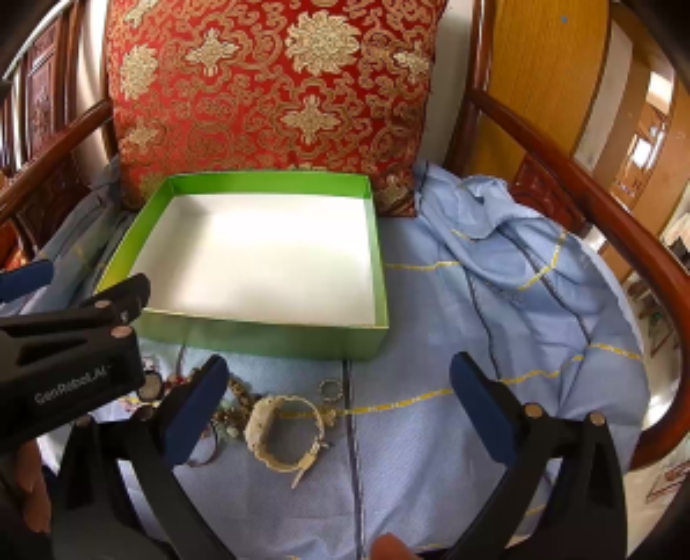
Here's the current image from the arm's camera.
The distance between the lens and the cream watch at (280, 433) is 0.197 meters.
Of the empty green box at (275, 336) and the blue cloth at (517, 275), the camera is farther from the blue cloth.
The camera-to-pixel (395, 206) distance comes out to 0.360 meters.
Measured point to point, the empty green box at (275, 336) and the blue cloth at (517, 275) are 0.247 meters apart.
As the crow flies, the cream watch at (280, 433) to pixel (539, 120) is 0.501 meters.
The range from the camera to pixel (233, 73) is 0.199 meters.
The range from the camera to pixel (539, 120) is 0.250 meters.
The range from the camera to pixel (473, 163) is 0.429 meters.
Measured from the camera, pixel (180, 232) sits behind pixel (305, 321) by 0.059 meters.
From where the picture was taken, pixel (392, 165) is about 0.309 meters away.
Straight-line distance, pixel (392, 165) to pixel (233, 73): 0.222 meters.
